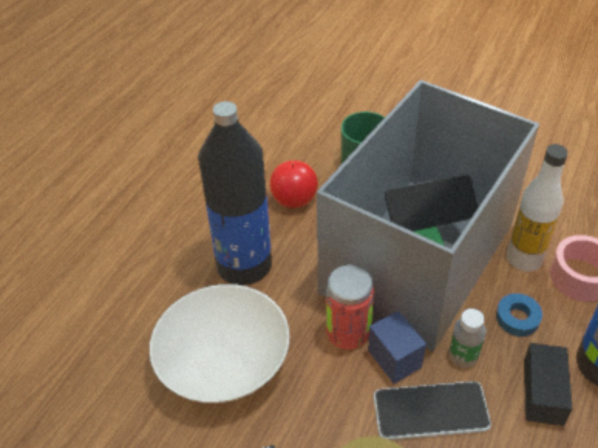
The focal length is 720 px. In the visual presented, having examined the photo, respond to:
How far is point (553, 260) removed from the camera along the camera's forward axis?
3.612ft

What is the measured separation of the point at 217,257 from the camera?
1.103 meters

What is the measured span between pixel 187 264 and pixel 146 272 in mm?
64

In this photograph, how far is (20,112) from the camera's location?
56.31 inches

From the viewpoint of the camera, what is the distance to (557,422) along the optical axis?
940 millimetres

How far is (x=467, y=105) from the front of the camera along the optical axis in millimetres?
1085

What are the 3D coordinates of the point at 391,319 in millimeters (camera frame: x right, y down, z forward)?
(130, 133, 999)

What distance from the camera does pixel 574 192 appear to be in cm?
124.3

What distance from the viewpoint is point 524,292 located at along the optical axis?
3.598 ft

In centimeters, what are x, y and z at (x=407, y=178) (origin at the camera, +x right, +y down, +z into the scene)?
(19.0, -8.0, 124.4)

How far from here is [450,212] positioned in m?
1.083

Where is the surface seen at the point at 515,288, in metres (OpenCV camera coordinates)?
(0.339, 0.101, 1.103)

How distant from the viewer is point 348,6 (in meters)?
1.682

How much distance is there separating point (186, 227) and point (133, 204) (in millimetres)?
110
